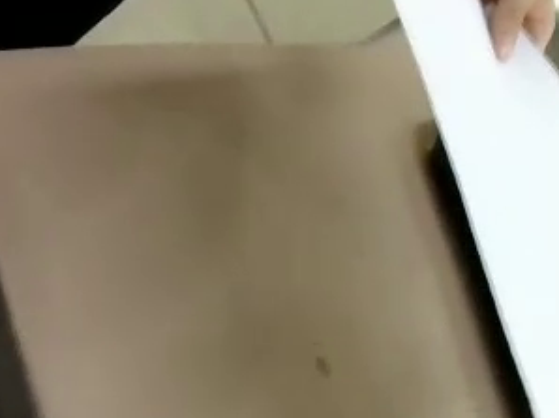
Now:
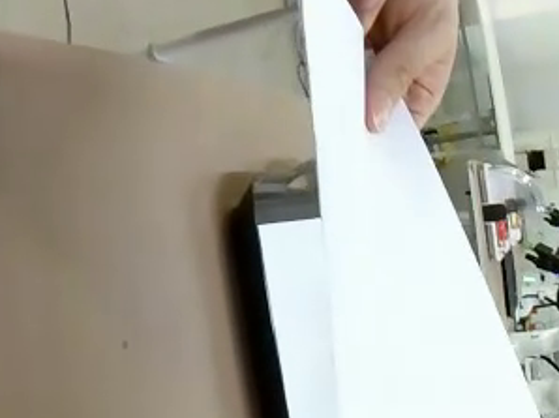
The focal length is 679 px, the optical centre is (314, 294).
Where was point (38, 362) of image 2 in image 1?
[293, 268]
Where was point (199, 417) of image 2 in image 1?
[428, 312]
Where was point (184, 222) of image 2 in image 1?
[390, 164]
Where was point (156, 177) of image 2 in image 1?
[361, 132]
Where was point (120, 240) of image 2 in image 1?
[341, 181]
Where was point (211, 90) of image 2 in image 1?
[391, 62]
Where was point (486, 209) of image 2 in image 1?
out of view
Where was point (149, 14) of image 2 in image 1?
[340, 19]
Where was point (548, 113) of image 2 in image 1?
out of view
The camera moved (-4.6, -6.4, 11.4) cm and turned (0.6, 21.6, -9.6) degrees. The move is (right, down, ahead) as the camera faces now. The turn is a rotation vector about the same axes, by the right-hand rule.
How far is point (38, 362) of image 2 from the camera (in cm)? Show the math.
In image 1: (293, 268)
Lens distortion: too large to triangulate
Estimated depth ≈ 31.9 cm
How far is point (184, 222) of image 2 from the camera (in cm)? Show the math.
In image 1: (390, 164)
Lens distortion: small
Without the rotation = (390, 164) rotated by (-0.6, -21.6, 9.6) degrees = (152, 161)
Disparity in y = 161 − 222 = -61 px
Pixels from centre = 161 − 294 = -133 px
Depth = (focal length × move down − pixels from centre × move ahead) ÷ disparity = (679 × (-6.4) − (-133) × 11.4) ÷ (-61) = (-4345.6 − (-1516.2)) ÷ (-61) = -2829.4 ÷ (-61) = 46.4 cm
